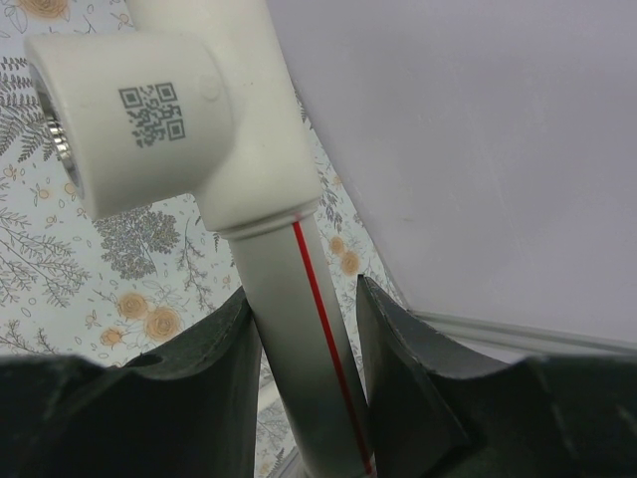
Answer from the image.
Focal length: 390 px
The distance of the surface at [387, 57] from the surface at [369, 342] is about 17.2 inches.
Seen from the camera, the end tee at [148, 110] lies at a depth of 2.9 inches.
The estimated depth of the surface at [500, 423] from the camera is 1.7 inches.
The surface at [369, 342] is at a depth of 4.4 inches.
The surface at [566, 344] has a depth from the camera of 20.8 inches.
